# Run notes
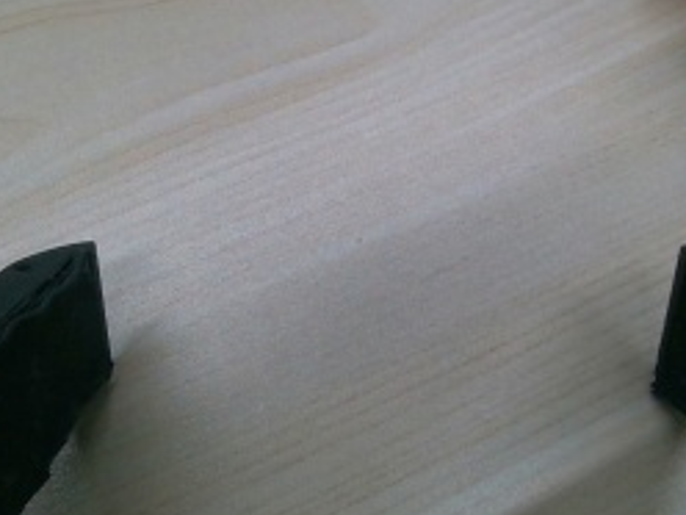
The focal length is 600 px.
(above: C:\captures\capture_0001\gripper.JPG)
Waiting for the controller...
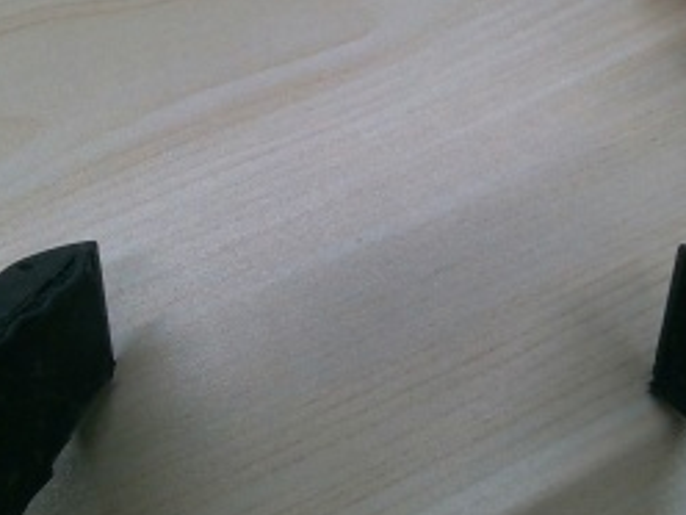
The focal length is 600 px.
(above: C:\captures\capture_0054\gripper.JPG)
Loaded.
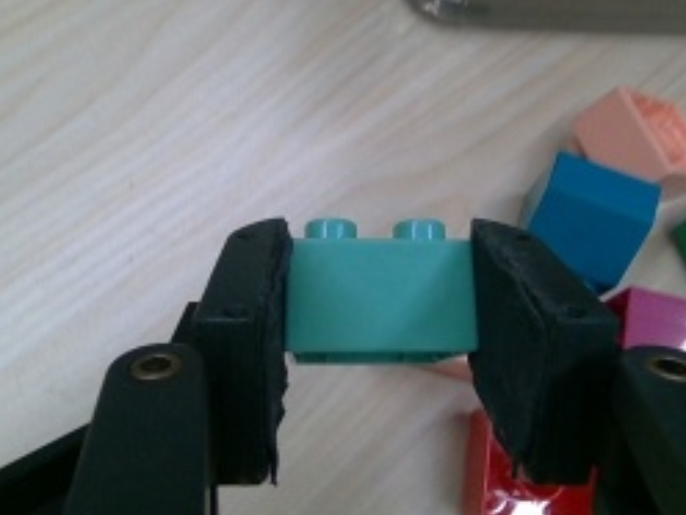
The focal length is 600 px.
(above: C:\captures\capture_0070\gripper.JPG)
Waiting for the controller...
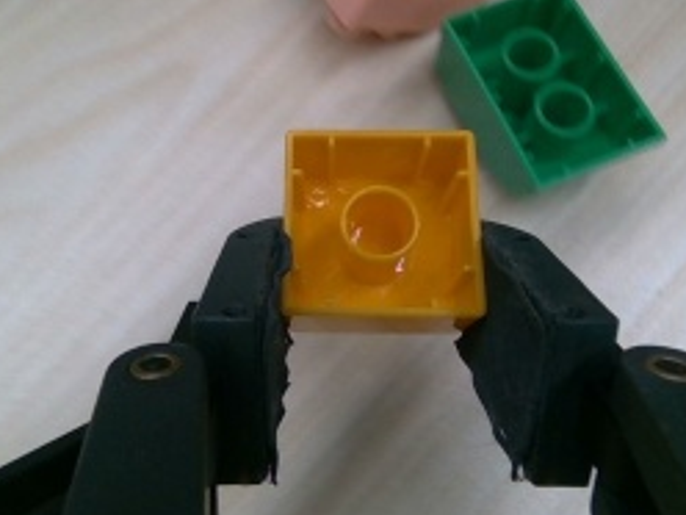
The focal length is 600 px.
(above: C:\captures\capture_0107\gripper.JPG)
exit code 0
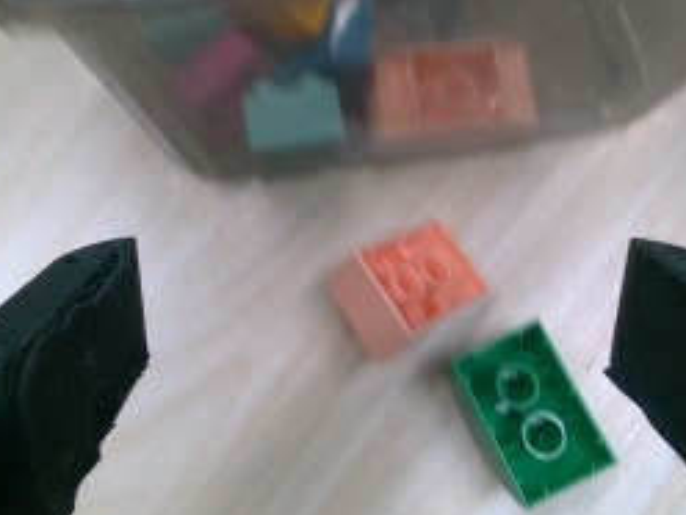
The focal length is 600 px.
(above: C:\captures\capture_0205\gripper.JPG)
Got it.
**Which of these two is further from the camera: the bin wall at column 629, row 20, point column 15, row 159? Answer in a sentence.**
I'd go with point column 15, row 159.

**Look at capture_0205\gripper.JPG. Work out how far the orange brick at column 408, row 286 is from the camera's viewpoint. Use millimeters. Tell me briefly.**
Estimated at 199 mm.

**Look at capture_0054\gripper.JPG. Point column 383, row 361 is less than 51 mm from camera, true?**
no

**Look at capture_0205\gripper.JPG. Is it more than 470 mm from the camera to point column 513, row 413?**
no

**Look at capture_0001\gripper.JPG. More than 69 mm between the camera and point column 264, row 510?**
yes

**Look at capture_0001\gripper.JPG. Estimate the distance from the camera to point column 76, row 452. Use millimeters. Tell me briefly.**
94 mm.

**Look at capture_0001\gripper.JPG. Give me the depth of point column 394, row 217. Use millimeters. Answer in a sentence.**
It's roughly 112 mm from the lens.

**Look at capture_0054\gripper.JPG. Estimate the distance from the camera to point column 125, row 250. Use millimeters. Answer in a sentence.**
That's 109 mm.

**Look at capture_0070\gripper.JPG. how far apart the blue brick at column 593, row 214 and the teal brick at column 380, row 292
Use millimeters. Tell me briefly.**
Roughly 102 mm.

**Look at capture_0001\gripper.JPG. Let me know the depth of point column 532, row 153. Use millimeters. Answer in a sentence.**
That's 118 mm.

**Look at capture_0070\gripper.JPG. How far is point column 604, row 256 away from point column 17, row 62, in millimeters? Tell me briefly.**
Estimated: 218 mm.

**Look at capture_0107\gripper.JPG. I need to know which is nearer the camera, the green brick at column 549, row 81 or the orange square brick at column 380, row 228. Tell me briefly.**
The orange square brick, it seems.

